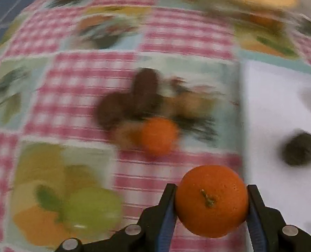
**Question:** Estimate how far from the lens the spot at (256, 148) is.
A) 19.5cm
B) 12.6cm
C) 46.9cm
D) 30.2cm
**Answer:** A

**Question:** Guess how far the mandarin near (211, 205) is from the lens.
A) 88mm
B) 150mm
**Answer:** A

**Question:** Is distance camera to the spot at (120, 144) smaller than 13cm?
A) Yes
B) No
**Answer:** B

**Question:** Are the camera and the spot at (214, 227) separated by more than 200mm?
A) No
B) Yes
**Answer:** A

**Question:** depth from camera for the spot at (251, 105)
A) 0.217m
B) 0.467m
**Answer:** A

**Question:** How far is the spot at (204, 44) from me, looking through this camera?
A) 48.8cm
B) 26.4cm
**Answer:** B

